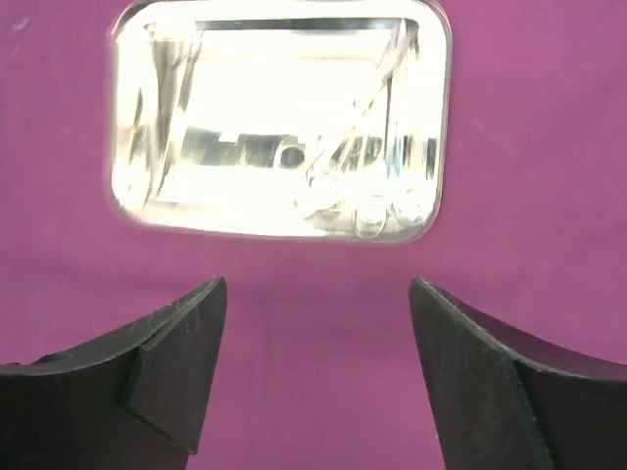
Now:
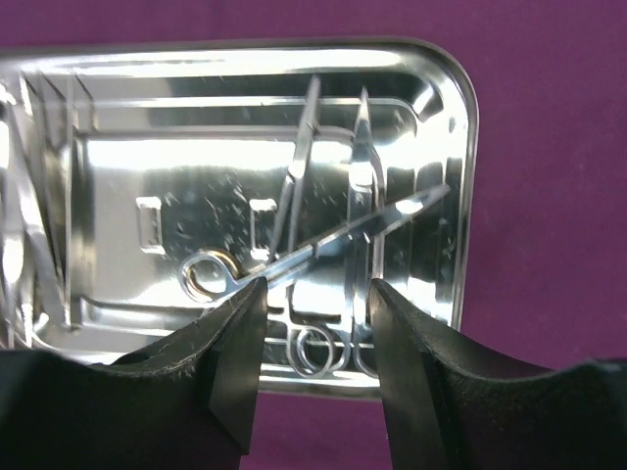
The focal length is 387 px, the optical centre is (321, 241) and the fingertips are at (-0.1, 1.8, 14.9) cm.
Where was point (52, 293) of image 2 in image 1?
[154, 165]
